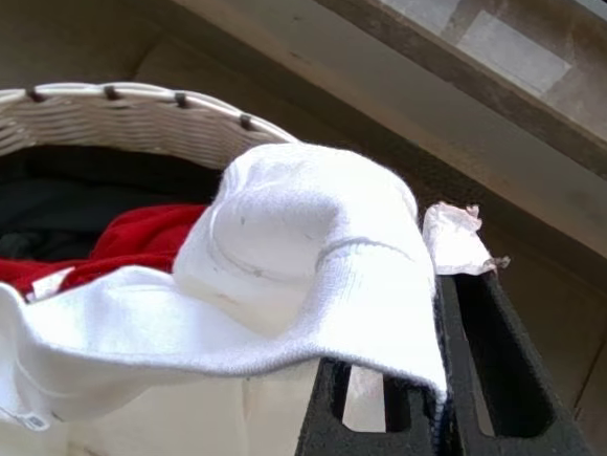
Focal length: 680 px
I need to know: is the surface at [21, 52] nearer the camera than the surface at [19, 156] is? Return a boolean. -> False
Which is nearer to the camera, would you say: the surface at [125, 239] or the surface at [390, 143]? Tell me briefly. -> Should be the surface at [125, 239].
The surface at [164, 203] — depth in cm? Tell me briefly. -> About 43.0 cm from the camera.
I need to know which of the surface at [358, 20] and the surface at [47, 31] is farther from the camera. Tell me briefly. -> It would be the surface at [47, 31].
